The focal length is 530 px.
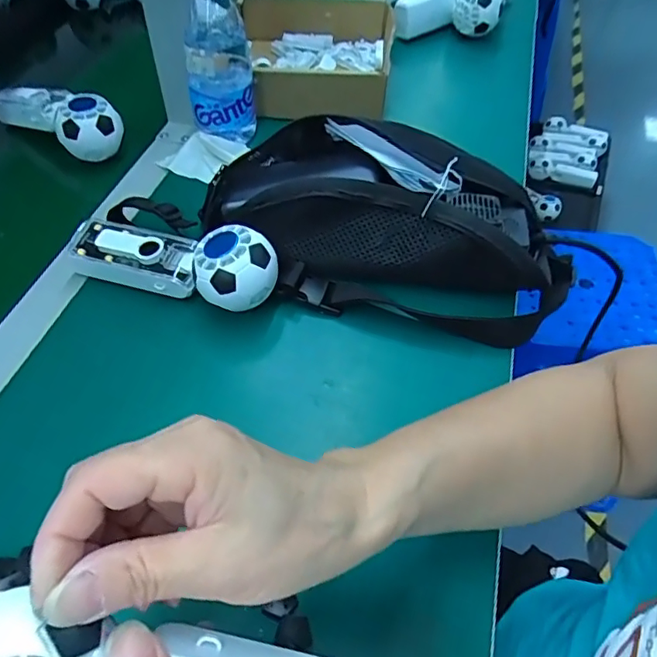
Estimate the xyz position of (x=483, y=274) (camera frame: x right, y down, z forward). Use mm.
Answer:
(119, -41, 419)

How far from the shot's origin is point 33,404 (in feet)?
1.209

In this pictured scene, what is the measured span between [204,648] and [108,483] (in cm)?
7.7

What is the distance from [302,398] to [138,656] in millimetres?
216

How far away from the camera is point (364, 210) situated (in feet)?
1.366

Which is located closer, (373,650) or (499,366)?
(373,650)

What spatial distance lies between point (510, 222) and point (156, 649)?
36.9 centimetres

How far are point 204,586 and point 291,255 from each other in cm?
29.4

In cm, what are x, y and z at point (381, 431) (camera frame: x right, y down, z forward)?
(3.6, 7.0, 36.2)

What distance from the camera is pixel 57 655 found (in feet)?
0.538

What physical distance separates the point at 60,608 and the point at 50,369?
25.7cm

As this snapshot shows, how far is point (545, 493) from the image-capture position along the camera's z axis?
0.930 ft

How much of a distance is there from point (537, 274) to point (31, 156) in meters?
0.557

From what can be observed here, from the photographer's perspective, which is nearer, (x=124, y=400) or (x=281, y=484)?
(x=281, y=484)

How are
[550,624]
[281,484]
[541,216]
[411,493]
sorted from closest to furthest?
[281,484] → [411,493] → [550,624] → [541,216]

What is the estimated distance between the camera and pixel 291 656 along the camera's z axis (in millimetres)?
209

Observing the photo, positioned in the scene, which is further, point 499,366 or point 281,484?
point 499,366

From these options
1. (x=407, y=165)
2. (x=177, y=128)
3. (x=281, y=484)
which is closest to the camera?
(x=281, y=484)

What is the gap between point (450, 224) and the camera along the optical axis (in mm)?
400

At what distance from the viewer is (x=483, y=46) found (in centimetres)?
76.6

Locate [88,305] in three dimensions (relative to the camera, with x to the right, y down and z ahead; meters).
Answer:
(-0.191, -0.018, 0.421)

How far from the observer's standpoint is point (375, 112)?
609mm

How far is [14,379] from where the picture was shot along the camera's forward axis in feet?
1.249
